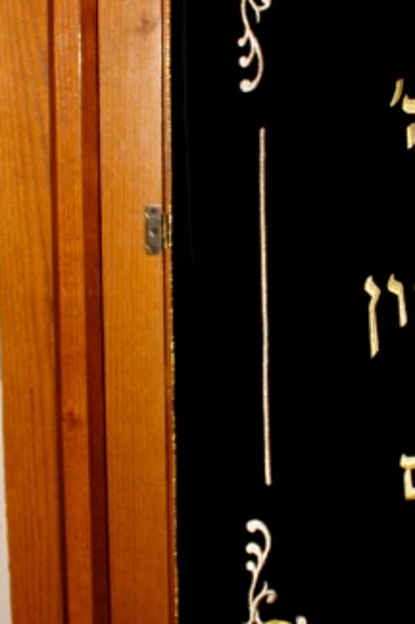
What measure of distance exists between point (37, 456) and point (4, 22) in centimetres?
77

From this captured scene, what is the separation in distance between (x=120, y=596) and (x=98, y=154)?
83 centimetres

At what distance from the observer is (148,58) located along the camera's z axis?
126 cm

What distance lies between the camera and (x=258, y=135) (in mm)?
1223

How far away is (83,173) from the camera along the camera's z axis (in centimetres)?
128

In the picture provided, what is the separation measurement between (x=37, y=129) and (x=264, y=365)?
0.58m

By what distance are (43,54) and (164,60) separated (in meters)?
0.20

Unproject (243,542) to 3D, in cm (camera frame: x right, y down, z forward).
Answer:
(7, 41, 140)

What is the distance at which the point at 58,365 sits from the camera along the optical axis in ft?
4.48

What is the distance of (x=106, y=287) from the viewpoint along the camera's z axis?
4.52 feet

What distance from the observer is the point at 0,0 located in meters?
1.22

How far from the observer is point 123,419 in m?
1.44

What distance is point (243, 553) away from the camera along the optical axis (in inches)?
55.4

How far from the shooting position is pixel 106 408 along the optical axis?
1.44 m

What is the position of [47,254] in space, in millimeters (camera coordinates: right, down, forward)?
(-274, -109, 1300)

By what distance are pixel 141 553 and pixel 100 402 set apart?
0.30 metres

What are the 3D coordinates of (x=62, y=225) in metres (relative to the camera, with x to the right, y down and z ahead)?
(-0.25, -0.16, 1.30)

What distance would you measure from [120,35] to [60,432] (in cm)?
72
